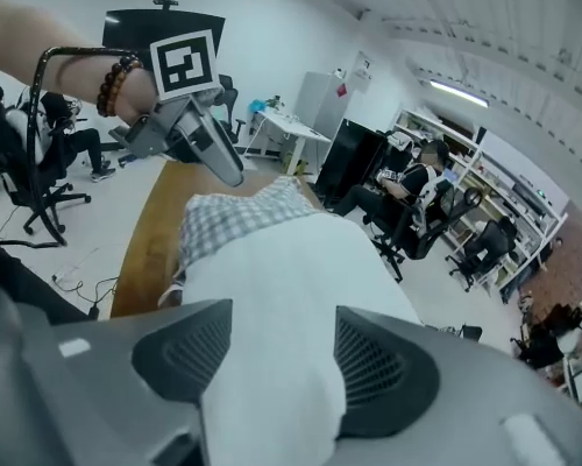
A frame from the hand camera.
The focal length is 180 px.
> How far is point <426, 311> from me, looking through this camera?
55.6in
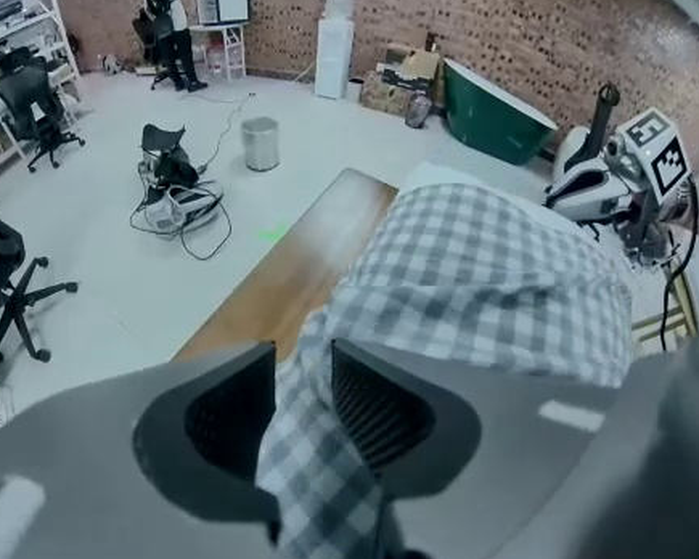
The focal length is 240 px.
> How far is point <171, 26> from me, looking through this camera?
48.2in
